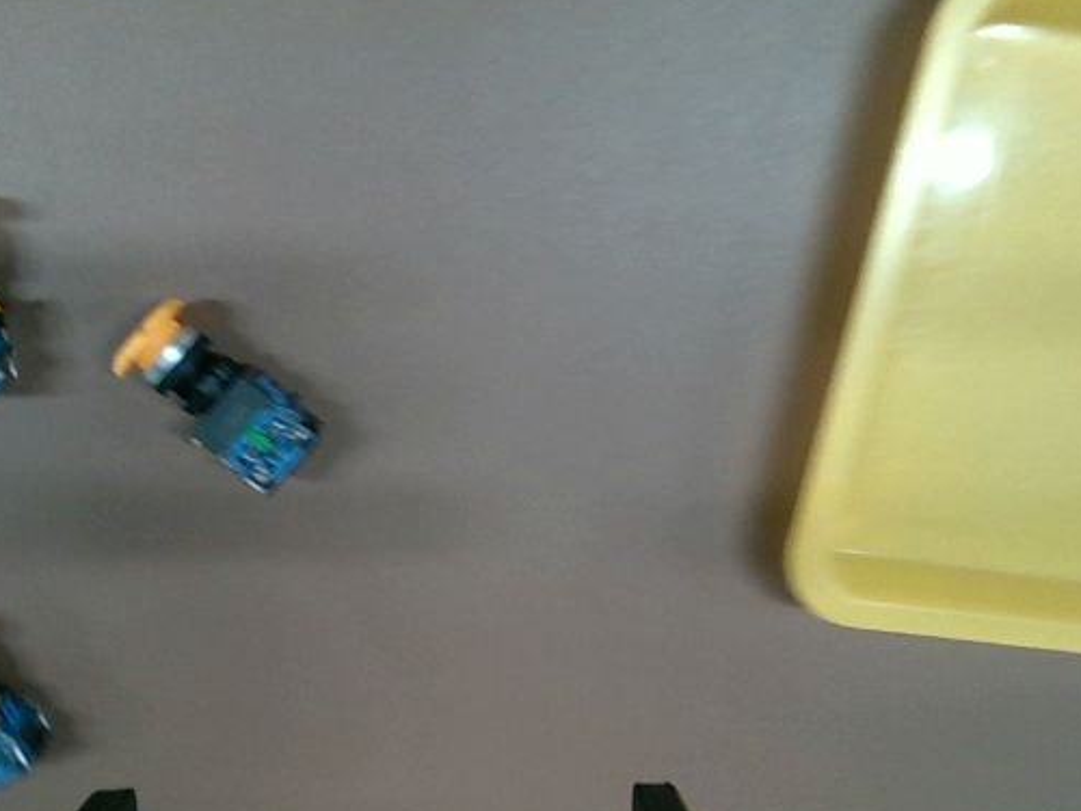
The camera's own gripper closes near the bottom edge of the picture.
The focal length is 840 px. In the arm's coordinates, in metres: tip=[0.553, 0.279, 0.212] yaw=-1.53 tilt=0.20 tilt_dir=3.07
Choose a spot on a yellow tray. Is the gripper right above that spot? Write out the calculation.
Yellow tray: at (963, 502)
Spot straight below the gripper: (422, 482)
Offset right in the picture ≈ 0.242 m
Offset up in the picture ≈ -0.013 m
Picture right, in the arm's axes = (cos(yaw), sin(yaw)) = (cos(-1.53), sin(-1.53)) = (0.041, -0.999)
Picture up, in the arm's axes = (-sin(yaw), cos(yaw)) = (0.999, 0.041)
Move = offset right × picture right + offset up × picture up = 0.242 × (0.041, -0.999) + (-0.013) × (0.999, 0.041) = (-0.003, -0.242) m
Target = tip + move = (0.553, 0.279) + (-0.003, -0.242) = (0.550, 0.037) m
Length of the move = √((-0.003)² + (-0.242)²) = 0.242 m
Lined up (within 0.02 m)? 0.242 ≥ 0.02, so no
